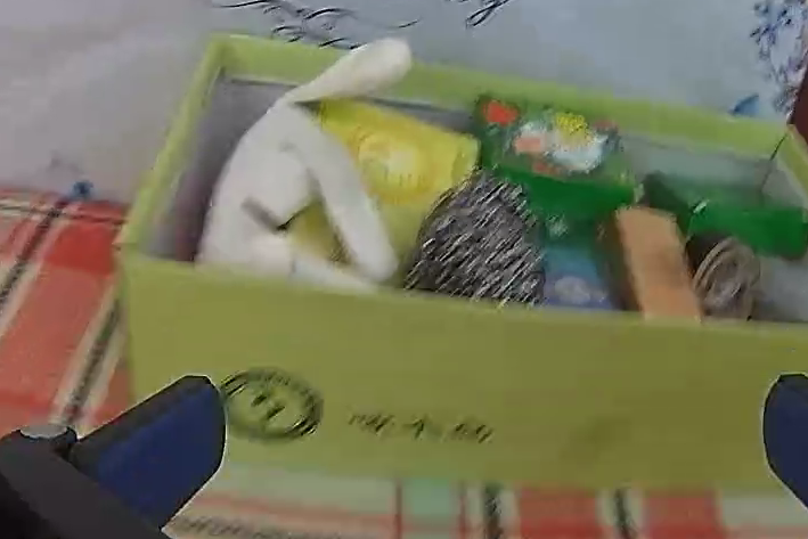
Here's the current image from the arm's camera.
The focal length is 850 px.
Q: width check, the green packet @ (563, 157) vs 4 in: is it wider
(Y/N)
A: N
Q: Estimate how far from the lens the green packet @ (563, 157) is. I need it in inches. Use a full sentence.
A: The estimated depth of the green packet @ (563, 157) from the camera is 13.5 in.
